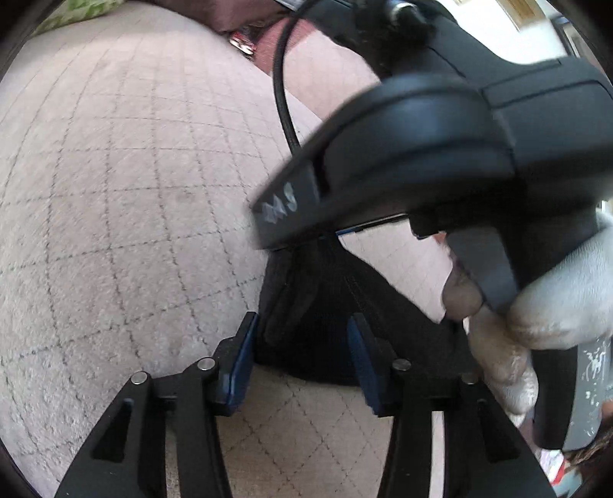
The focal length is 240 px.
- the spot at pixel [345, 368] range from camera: 14 cm
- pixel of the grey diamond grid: [115, 191]
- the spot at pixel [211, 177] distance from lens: 15 cm
